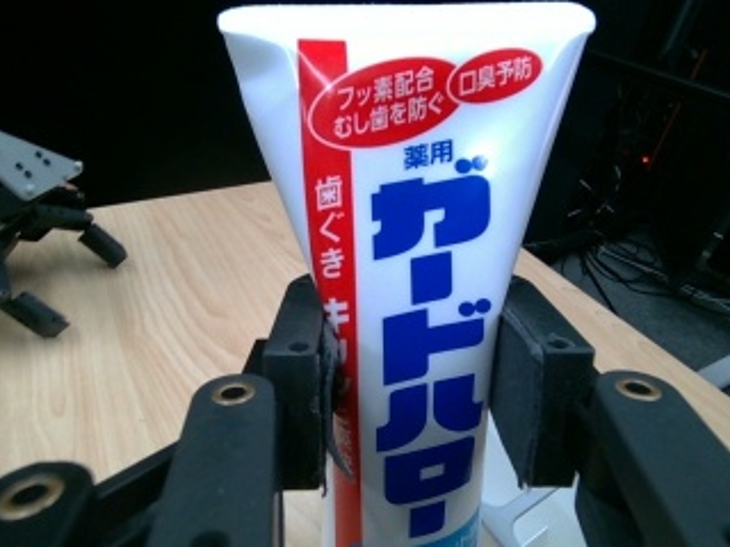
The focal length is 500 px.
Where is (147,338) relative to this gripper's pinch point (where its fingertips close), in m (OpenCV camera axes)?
(-0.181, 0.045, 0.280)

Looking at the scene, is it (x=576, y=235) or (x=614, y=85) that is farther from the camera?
(x=576, y=235)

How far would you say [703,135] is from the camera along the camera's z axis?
173.5cm

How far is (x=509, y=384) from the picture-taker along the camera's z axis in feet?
0.277

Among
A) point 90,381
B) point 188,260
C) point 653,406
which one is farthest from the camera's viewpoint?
point 188,260

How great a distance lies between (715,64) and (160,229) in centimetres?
192.0

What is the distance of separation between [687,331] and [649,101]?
0.801m

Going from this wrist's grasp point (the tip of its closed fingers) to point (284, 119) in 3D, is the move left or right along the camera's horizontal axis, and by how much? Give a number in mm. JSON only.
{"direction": "left", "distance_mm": 21}

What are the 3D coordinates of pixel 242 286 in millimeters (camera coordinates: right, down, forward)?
(-112, 12, 458)

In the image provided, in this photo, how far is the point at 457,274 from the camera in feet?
0.265

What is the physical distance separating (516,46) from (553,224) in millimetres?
1773

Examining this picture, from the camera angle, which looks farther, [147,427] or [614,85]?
[614,85]

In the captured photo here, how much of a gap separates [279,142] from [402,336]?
0.037 metres

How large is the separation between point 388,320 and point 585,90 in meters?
1.666

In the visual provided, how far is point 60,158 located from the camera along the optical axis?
363 millimetres

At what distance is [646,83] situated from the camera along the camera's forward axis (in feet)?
3.450

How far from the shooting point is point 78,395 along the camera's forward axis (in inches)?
13.42

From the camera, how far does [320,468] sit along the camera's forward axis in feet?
0.257

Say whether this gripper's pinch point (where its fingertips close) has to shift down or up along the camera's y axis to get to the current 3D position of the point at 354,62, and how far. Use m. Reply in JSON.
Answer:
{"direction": "up", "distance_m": 0.034}

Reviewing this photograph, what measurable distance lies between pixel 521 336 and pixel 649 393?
0.063 ft

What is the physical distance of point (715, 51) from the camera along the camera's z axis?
1.659 m

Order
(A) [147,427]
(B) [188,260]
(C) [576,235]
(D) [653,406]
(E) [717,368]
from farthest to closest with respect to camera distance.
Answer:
(C) [576,235]
(E) [717,368]
(B) [188,260]
(A) [147,427]
(D) [653,406]

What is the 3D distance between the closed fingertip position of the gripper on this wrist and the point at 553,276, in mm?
468

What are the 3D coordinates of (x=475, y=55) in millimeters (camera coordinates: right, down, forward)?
(15, -29, 67)

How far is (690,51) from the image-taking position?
173.5 cm

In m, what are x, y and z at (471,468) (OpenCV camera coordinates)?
(0.021, 0.039, 0.098)

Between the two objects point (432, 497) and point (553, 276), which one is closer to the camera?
point (432, 497)
